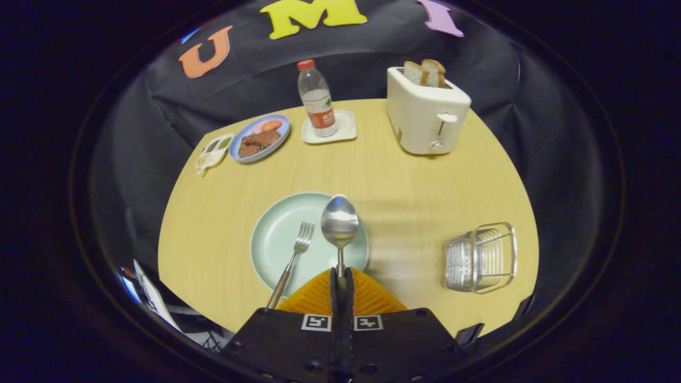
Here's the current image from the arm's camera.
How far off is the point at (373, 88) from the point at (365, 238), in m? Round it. Roughly 0.62 m
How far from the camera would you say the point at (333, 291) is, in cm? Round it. Roughly 10 cm
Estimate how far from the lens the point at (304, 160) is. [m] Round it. Roughly 0.38 m
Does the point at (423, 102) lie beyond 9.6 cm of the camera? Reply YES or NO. YES
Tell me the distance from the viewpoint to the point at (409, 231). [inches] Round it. Roughly 11 in
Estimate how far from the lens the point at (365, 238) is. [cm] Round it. Roughly 25 cm
